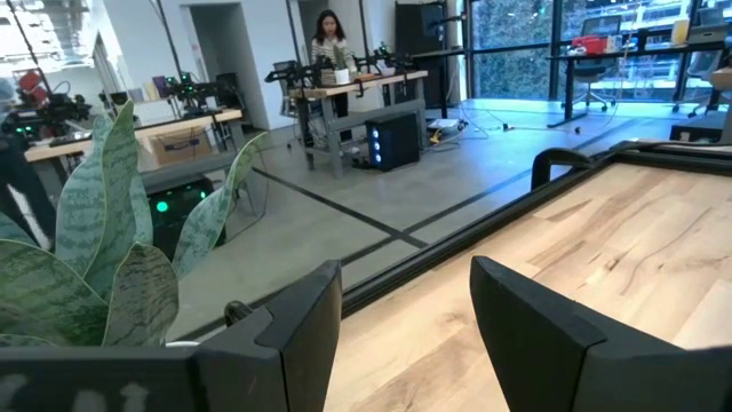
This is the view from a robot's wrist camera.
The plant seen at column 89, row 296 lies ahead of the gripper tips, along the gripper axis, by 1.9 inches.
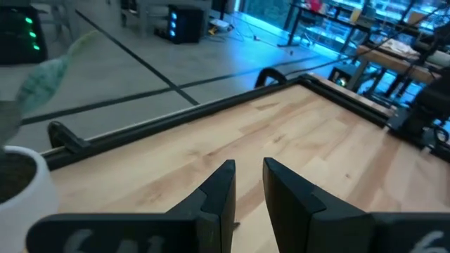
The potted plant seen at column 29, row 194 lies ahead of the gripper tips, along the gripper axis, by 3.4 inches.
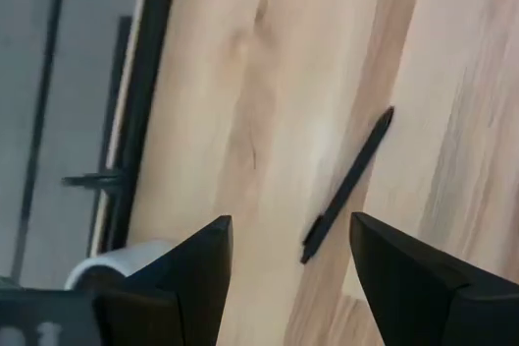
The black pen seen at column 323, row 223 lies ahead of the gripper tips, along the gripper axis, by 5.5 inches.
